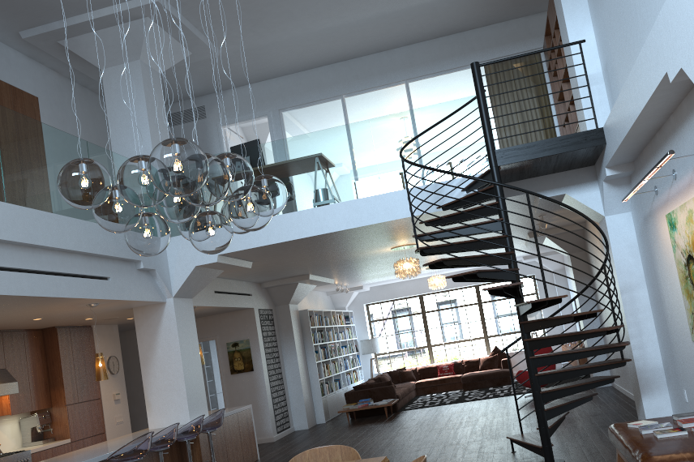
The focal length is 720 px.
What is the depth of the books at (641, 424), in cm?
619.6
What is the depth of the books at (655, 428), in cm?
587.5
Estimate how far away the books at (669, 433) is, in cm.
560.5
